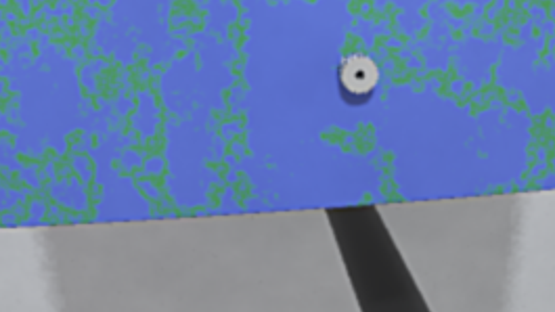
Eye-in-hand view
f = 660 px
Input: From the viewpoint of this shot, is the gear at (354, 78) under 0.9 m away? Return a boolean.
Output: true
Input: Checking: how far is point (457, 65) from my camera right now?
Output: Point (457, 65) sits about 0.425 m away.
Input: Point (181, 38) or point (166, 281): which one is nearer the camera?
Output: Point (181, 38) is in front.
